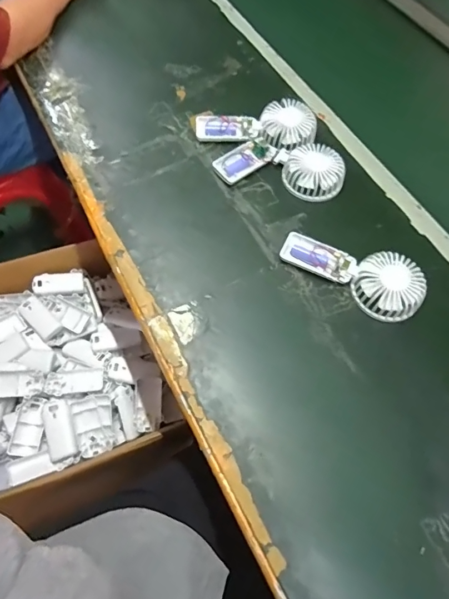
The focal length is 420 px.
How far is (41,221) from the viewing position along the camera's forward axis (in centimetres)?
137.7

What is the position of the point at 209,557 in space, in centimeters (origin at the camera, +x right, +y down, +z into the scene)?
(-1.9, 32.5, 53.0)

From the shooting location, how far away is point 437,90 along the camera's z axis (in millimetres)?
850

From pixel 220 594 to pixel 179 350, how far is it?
0.30 metres

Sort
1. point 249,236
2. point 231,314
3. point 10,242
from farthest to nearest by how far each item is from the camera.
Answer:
1. point 10,242
2. point 249,236
3. point 231,314

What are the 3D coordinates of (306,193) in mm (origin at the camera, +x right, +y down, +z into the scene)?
(117, -151, 602)

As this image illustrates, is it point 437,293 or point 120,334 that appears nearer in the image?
point 437,293

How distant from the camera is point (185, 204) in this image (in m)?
0.61

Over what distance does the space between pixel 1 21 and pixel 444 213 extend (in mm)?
883

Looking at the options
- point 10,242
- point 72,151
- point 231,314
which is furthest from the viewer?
point 10,242

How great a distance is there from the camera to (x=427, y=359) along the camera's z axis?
0.52 meters

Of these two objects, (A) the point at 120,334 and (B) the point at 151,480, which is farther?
(A) the point at 120,334

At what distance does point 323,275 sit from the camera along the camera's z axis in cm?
54.9

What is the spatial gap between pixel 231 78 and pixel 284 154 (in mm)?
206

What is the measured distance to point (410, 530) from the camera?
1.392 feet

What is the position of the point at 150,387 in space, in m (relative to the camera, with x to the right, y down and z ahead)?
(-0.130, 0.154, 0.738)

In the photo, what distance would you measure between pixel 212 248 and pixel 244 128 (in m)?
0.22

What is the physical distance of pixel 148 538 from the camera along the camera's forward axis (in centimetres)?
49.9

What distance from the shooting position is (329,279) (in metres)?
0.55

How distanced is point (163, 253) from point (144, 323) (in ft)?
0.34

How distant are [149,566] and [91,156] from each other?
1.842 ft

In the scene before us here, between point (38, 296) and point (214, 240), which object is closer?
point (214, 240)

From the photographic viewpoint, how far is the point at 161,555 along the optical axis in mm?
497
